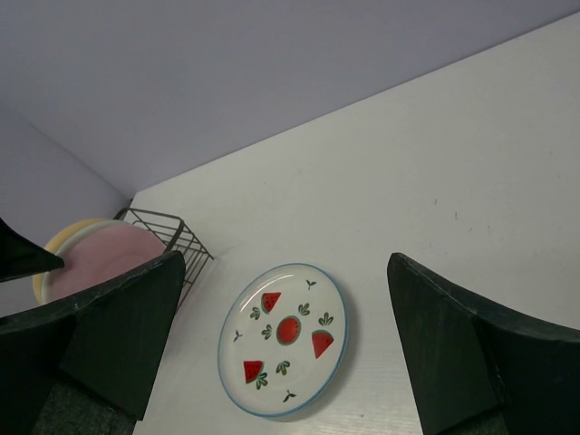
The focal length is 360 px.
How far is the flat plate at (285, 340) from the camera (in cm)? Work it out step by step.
Physical size ≈ 20.4 cm
Opposite edges: (247, 411), (318, 269)
Size in pixels = sqrt((318 - 247)^2 + (411 - 269)^2) = 159 px
Depth = focal length * physical size / size in pixels = 360 * 20.4 / 159 = 46.2 cm
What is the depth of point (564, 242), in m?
0.377
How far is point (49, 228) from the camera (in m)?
0.854
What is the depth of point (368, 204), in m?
0.548
